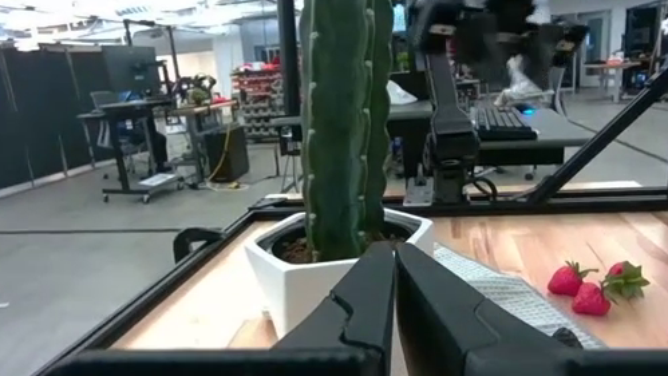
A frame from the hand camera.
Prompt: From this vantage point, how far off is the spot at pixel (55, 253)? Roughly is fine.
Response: 124 in

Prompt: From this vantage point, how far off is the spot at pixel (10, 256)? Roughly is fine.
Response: 125 in

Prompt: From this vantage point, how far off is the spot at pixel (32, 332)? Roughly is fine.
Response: 86 in

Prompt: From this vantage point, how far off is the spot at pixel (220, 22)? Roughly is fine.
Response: 208 in

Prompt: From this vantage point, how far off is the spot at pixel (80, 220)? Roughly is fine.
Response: 151 in

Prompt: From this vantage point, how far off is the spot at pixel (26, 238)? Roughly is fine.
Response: 139 in

